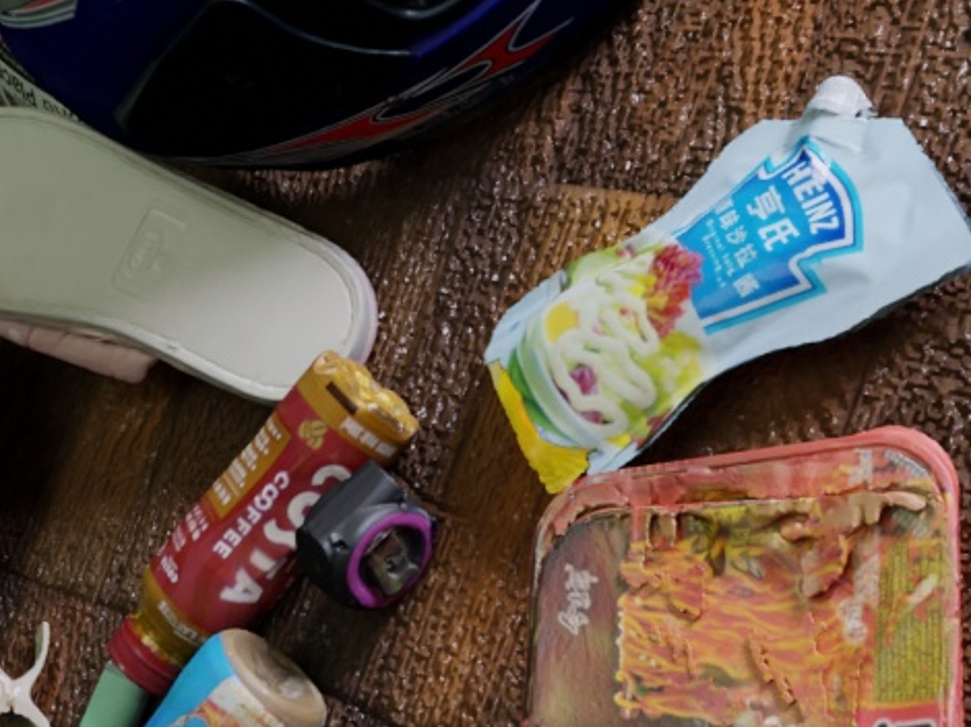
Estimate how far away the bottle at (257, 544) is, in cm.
86.5
